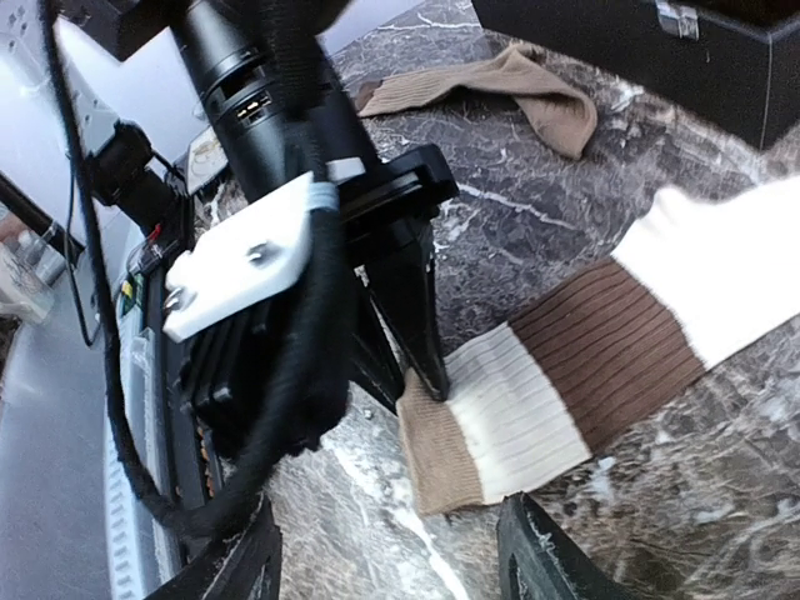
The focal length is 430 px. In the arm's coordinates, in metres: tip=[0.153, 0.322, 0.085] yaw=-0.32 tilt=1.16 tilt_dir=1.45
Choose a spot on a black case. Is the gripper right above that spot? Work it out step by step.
Black case: at (723, 68)
Spot straight below the gripper: (472, 543)
Gap right in the picture ≈ 0.194 m
Gap up in the picture ≈ 0.188 m
Picture right, in the arm's axes = (cos(yaw), sin(yaw)) = (cos(-0.32), sin(-0.32)) = (0.949, -0.315)
Picture up, in the arm's axes = (-sin(yaw), cos(yaw)) = (0.315, 0.949)
Move = gap right × picture right + gap up × picture up = 0.194 × (0.949, -0.315) + 0.188 × (0.315, 0.949) = (0.243, 0.117) m
Target = tip + move = (0.153, 0.322) + (0.243, 0.117) = (0.396, 0.439) m
Distance to move = √(0.243² + 0.117²) = 0.270 m
Lined up (within 0.02 m)? 0.270 ≥ 0.02, so no
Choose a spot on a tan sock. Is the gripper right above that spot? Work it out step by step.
Tan sock: at (559, 111)
Spot straight below the gripper: (472, 543)
Gap right in the picture ≈ 0.096 m
Gap up in the picture ≈ 0.234 m
Picture right, in the arm's axes = (cos(yaw), sin(yaw)) = (cos(-0.32), sin(-0.32)) = (0.949, -0.315)
Picture up, in the arm's axes = (-sin(yaw), cos(yaw)) = (0.315, 0.949)
Move = gap right × picture right + gap up × picture up = 0.096 × (0.949, -0.315) + 0.234 × (0.315, 0.949) = (0.165, 0.192) m
Target = tip + move = (0.153, 0.322) + (0.165, 0.192) = (0.318, 0.514) m
Distance to move = √(0.165² + 0.192²) = 0.253 m
Lined up (within 0.02 m)? 0.253 ≥ 0.02, so no
